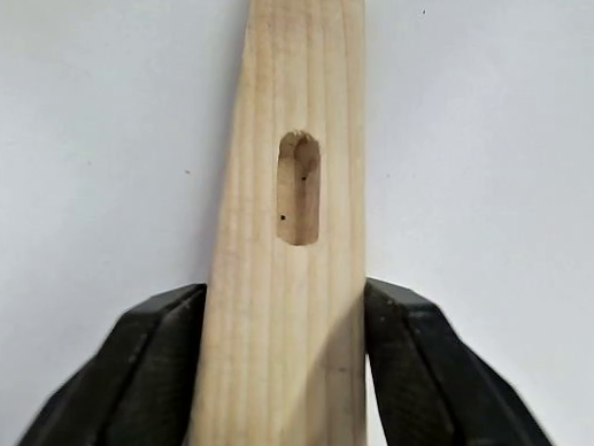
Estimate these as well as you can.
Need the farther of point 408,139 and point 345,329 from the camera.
point 408,139
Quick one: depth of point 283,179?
around 9.9 cm
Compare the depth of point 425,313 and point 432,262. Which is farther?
point 432,262
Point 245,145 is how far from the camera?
around 9.7 cm
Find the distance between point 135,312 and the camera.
around 7.0 cm
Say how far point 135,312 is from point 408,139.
around 10.1 cm
